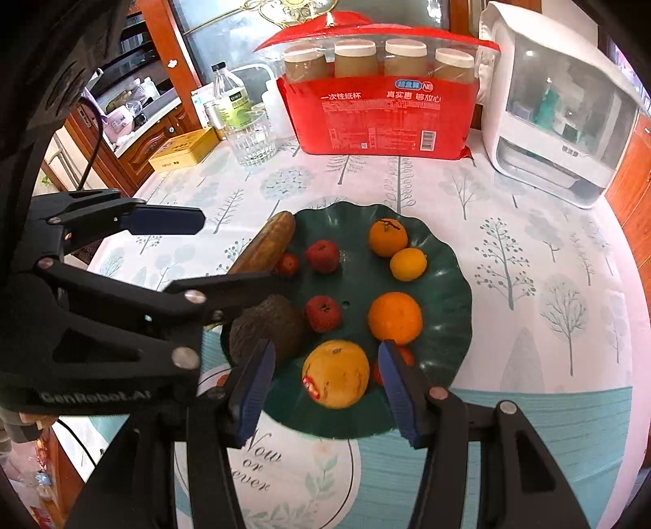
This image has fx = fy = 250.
distance from the red blemish at column 311, row 387 to the small lemon-yellow fruit at column 408, row 265 ... 5 in
the red blemish or the dark green scalloped plastic plate farther away ... the dark green scalloped plastic plate
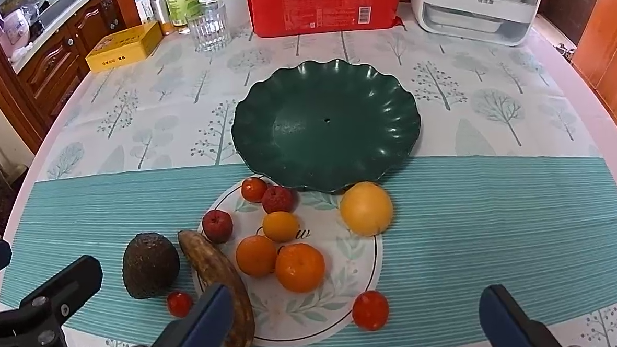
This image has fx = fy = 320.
distance from the empty dark green scalloped plate at column 327, row 125 to the large yellow-orange citrus at column 366, row 208 ... 6 in
the large yellow-orange citrus or the empty dark green scalloped plate farther away ... the empty dark green scalloped plate
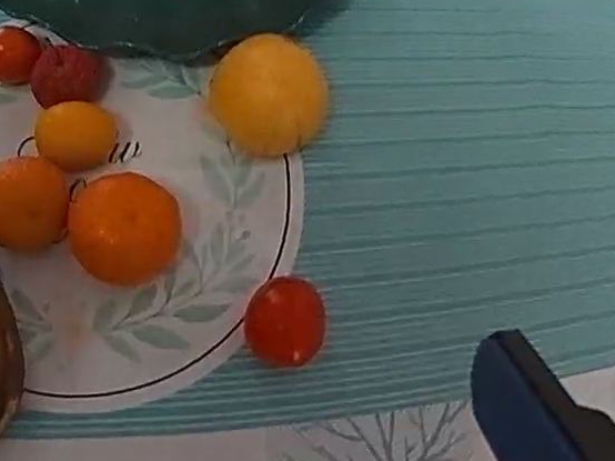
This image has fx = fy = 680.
distance from the round white mat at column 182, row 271 to the yellow citrus fruit at column 268, row 93 ... 3 in
